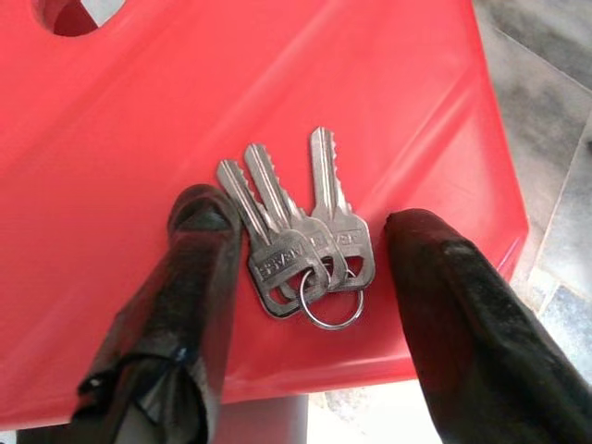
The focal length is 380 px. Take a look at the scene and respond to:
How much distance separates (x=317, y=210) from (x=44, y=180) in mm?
78

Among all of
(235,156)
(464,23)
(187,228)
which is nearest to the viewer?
(187,228)

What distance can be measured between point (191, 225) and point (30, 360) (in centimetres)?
5.5

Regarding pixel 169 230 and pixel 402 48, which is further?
pixel 402 48

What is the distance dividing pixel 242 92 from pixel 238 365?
78mm

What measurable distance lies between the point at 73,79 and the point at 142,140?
30 mm

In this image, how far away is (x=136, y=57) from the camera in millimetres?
115

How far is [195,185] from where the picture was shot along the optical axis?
10.4 centimetres

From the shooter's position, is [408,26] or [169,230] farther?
[408,26]

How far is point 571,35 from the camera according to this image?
62.6cm

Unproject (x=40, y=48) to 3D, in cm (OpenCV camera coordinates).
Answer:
(-7.7, -5.1, 11.3)

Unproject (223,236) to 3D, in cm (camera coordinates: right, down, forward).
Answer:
(-1.6, 0.4, 8.4)

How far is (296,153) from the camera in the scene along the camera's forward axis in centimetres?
10.8

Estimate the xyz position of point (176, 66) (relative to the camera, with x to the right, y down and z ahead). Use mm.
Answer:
(-37, -47, 115)

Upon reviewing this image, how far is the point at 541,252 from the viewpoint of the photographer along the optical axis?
553mm

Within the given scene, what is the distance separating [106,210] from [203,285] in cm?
5.9

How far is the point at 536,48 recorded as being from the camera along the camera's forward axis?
0.620 metres

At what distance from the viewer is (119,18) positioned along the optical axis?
0.117 metres

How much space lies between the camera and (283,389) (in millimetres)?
94

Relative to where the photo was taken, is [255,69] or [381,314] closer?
[381,314]

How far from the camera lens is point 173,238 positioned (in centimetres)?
8.4

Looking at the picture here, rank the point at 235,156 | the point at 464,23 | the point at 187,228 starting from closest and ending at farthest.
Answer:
the point at 187,228, the point at 235,156, the point at 464,23
